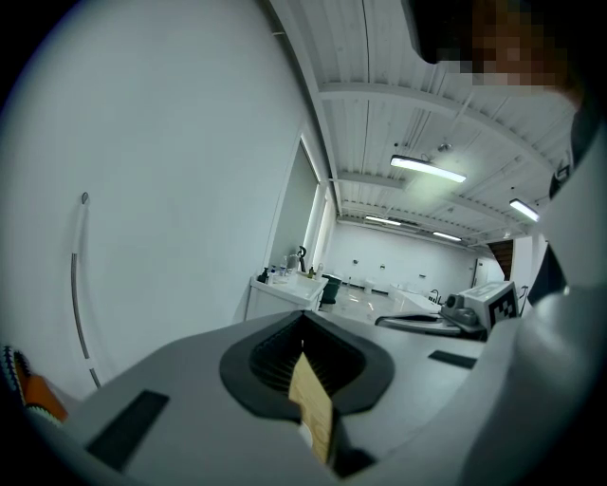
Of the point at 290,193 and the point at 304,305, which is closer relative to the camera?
the point at 304,305

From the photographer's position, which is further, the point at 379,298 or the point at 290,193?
the point at 379,298

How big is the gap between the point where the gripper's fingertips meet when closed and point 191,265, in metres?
0.71

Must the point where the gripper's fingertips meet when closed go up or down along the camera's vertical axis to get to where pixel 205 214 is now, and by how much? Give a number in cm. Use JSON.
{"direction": "up", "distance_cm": 18.6}

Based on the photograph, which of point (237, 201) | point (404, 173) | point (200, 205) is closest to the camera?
point (200, 205)

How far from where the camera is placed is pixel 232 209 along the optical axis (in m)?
0.76

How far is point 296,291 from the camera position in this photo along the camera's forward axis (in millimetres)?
1164

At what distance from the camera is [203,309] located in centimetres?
65.0

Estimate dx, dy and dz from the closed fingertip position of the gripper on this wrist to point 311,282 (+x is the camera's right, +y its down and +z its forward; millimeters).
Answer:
(58, 397, 1436)

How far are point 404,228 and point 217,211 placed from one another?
15.658ft

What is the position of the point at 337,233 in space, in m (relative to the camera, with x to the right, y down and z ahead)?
(0.997, -0.279, 4.444)

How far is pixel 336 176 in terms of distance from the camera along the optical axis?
2.57 meters

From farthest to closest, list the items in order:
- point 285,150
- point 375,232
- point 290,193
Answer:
point 375,232
point 290,193
point 285,150

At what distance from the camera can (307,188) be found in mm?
2217

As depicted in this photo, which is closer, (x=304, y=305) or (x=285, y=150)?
(x=304, y=305)

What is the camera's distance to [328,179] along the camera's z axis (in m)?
2.71

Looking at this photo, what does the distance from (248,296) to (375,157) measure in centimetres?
257.8

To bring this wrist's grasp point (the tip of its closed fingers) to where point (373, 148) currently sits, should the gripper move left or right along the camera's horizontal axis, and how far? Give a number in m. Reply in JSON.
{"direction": "right", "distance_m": 1.008}

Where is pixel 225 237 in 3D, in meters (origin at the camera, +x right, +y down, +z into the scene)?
(-0.453, -0.023, 0.743)

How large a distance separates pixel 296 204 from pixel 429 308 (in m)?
2.68

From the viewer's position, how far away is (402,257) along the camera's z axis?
3956 millimetres

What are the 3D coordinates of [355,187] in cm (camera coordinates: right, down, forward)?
(115.5, -127.1, 311.7)

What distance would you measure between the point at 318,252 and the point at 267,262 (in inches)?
94.21

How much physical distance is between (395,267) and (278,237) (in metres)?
3.95

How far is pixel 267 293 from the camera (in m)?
1.00

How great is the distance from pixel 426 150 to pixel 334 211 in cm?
273.8

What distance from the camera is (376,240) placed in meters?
4.18
